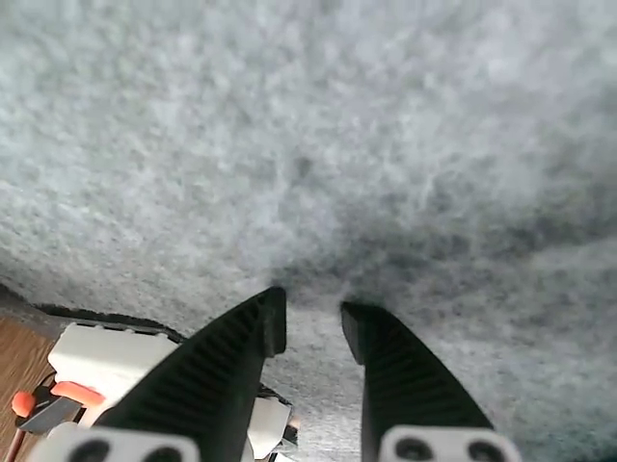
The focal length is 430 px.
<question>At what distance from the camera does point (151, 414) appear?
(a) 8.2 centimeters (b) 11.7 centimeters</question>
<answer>(a)</answer>
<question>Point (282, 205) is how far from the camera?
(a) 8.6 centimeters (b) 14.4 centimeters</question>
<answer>(a)</answer>
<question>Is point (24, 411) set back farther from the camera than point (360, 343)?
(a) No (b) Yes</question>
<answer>(b)</answer>
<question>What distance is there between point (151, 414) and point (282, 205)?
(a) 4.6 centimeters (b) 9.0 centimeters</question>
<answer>(a)</answer>
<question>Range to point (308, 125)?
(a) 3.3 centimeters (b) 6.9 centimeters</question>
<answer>(b)</answer>
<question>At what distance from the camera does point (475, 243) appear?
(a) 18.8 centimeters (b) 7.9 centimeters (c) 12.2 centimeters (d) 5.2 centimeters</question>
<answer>(b)</answer>
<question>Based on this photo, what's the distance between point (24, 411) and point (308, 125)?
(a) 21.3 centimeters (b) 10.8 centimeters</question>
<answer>(a)</answer>
